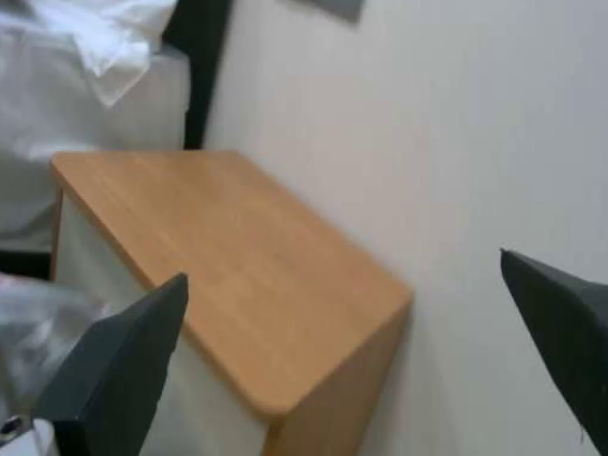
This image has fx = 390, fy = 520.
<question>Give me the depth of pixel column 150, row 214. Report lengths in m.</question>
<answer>0.467m</answer>
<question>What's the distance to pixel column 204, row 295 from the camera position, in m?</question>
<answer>0.393m</answer>
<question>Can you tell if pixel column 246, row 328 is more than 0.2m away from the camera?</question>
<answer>yes</answer>
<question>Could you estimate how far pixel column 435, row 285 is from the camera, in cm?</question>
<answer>56.6cm</answer>
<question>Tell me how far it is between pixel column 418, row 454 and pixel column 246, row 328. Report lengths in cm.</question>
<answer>39.2cm</answer>
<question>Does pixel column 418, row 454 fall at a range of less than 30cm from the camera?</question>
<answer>no</answer>
